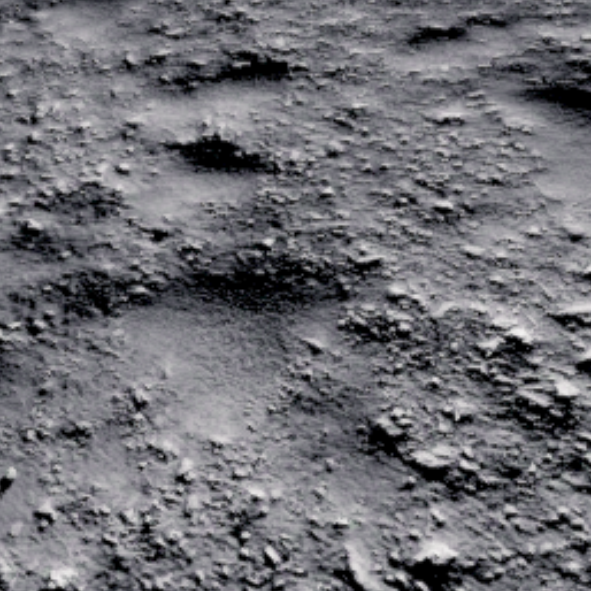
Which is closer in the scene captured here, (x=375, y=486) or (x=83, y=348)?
(x=375, y=486)

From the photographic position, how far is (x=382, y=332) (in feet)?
11.5

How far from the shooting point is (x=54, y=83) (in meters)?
5.33

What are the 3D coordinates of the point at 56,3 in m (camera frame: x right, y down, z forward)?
(-2.28, -2.77, 6.41)

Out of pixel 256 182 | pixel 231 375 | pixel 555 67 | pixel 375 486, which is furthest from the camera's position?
pixel 555 67

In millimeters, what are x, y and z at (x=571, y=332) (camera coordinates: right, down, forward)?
(1152, 115, 3429)

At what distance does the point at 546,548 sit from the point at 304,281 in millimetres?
1484

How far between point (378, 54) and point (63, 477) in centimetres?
359

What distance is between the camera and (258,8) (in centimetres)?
592

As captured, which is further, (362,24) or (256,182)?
(362,24)

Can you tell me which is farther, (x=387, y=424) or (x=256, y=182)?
(x=256, y=182)

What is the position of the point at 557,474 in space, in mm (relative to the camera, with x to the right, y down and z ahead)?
(917, 600, 3004)

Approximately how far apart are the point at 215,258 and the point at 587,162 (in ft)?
6.88

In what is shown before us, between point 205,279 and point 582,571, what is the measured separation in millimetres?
1945

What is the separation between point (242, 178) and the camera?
4337 mm

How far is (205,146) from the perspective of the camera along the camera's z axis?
459 cm

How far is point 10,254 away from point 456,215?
8.02 ft

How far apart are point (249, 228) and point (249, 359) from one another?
875 millimetres

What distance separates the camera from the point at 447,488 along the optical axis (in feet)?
9.81

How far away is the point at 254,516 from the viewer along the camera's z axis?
9.70 ft

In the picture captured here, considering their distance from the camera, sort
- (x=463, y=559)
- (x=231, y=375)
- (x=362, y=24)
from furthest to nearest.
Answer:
1. (x=362, y=24)
2. (x=231, y=375)
3. (x=463, y=559)

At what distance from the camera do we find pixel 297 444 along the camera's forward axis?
3.14 m

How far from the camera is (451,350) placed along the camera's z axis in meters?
3.40
